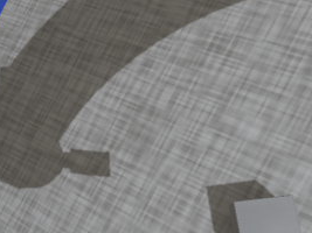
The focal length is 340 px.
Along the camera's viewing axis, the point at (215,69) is 0.391 m out.
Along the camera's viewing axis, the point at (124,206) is 0.349 m out.
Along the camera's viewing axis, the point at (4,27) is 0.450 m out.
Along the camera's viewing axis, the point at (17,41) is 0.439 m out.
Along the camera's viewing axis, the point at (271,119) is 0.366 m out.
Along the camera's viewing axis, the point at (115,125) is 0.383 m out.
